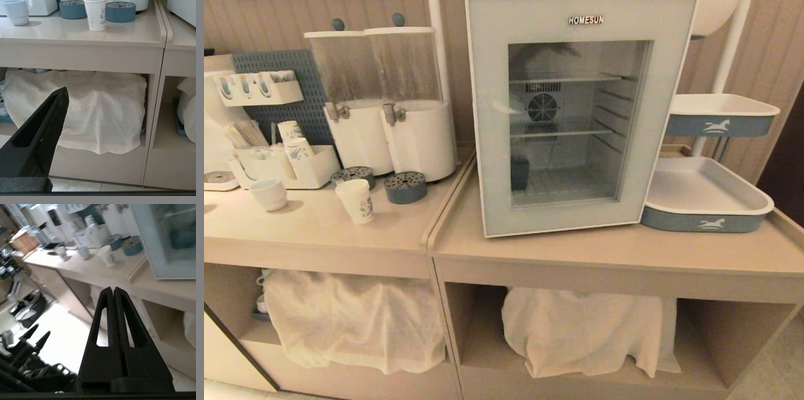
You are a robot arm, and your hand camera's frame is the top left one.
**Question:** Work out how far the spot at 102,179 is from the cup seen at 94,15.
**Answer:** 88 cm

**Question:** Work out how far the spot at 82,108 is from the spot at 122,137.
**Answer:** 23 cm

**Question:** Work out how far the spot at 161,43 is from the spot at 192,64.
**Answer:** 12 cm

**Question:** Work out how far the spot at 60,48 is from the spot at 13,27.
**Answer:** 23 cm

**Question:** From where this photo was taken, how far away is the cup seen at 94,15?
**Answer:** 55 cm

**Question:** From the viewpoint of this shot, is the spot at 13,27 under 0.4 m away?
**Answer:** no

